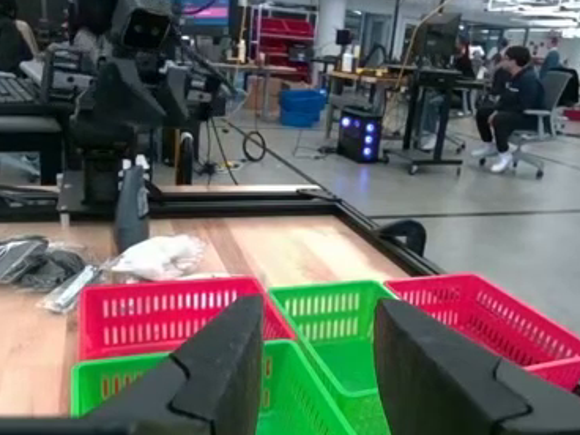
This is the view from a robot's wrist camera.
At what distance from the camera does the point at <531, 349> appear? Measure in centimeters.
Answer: 45.7 centimeters
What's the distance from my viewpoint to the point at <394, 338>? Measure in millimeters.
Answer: 91 millimeters
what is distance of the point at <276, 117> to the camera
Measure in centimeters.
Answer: 550.9 centimeters
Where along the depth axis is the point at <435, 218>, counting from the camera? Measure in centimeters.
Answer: 374.9 centimeters
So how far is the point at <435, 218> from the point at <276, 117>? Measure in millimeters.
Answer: 2393 millimeters
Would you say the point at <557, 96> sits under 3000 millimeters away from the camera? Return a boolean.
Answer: False
